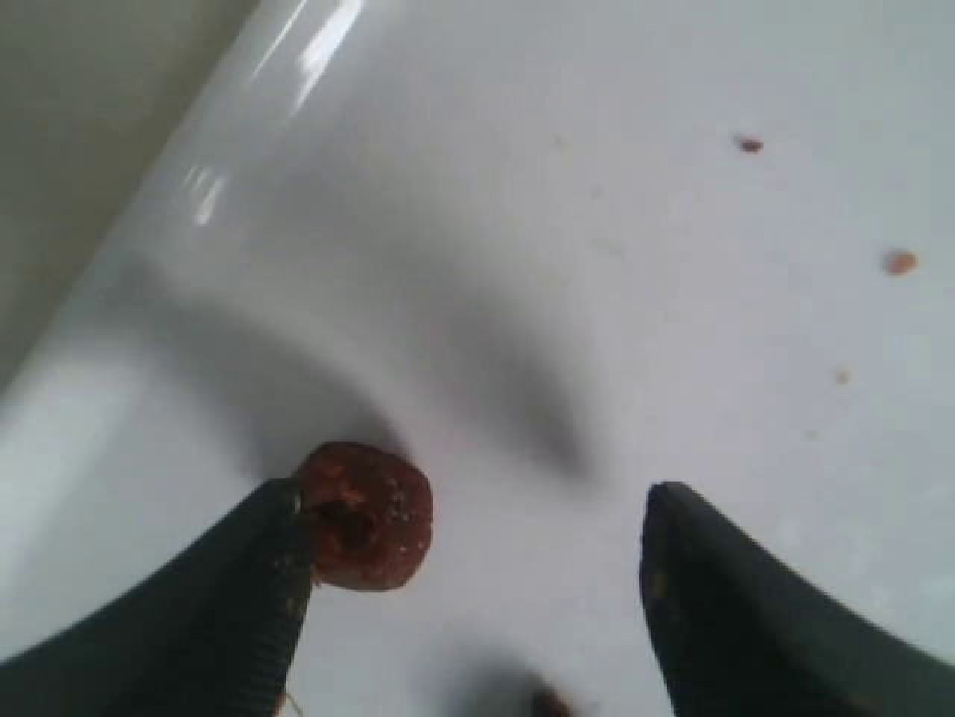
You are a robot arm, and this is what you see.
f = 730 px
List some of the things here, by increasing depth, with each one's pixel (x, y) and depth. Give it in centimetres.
- small brown crumb: [900, 262]; 13.0 cm
- small brown crumb: [748, 144]; 13.2 cm
- white tray: [563, 260]; 13.9 cm

